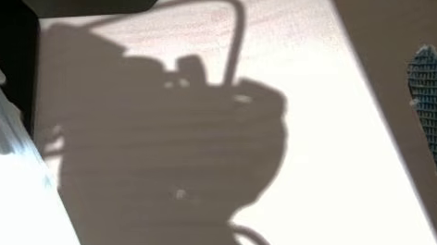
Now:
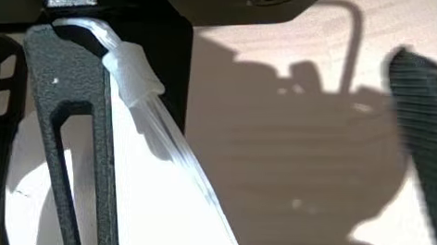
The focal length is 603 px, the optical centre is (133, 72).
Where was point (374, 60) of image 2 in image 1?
[256, 49]
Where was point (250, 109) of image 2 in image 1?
[142, 97]
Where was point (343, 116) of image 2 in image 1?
[226, 107]
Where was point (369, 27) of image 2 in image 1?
[253, 14]
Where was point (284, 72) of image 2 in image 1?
[171, 66]
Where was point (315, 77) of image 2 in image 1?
[200, 70]
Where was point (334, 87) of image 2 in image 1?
[218, 79]
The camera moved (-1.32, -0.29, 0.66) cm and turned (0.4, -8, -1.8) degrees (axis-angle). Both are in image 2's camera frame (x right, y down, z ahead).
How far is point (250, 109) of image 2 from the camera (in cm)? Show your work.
Match in image 1: (142, 97)
Lens distortion: small
Without the rotation = (142, 97) rotated by (-0.4, 8, 1.8) degrees = (226, 103)
Shift in x = 226 - 250 = -24 px
Pixels from centre = 226 - 133 = 93 px
Depth = (focal length × move right - pixels from centre × move ahead) / shift = (603 × (-1.32) - 93 × 0.66) / (-24) = (-795.96 - 61.38) / (-24) = -857.34 / (-24) = 35.7 cm
